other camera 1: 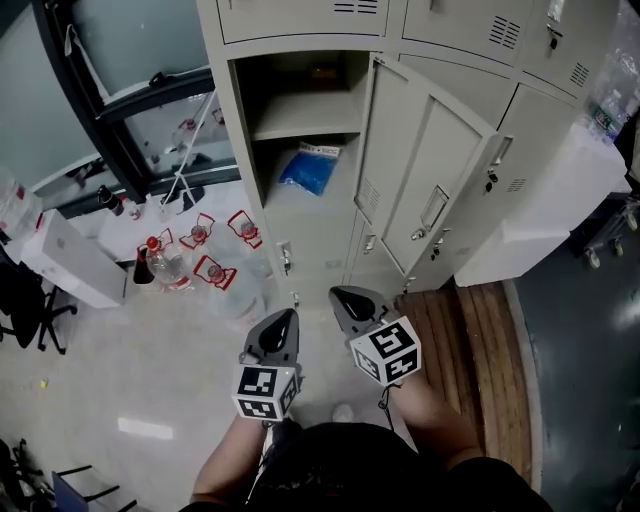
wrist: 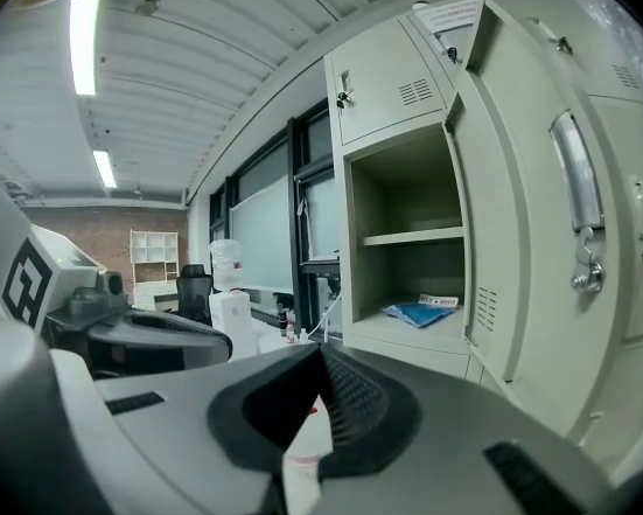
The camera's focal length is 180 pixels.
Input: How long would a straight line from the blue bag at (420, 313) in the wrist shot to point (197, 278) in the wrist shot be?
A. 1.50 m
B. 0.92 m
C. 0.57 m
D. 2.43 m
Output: D
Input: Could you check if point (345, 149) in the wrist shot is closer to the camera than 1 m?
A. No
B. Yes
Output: B
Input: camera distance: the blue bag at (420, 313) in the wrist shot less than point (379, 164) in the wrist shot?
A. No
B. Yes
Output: B
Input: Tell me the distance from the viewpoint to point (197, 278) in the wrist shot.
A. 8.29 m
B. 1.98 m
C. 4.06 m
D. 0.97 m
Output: B
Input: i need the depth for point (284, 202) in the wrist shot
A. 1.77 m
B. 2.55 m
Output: A
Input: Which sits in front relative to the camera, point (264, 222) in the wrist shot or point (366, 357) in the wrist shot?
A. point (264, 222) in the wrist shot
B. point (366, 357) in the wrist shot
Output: B
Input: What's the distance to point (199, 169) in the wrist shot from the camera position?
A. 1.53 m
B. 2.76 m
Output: B
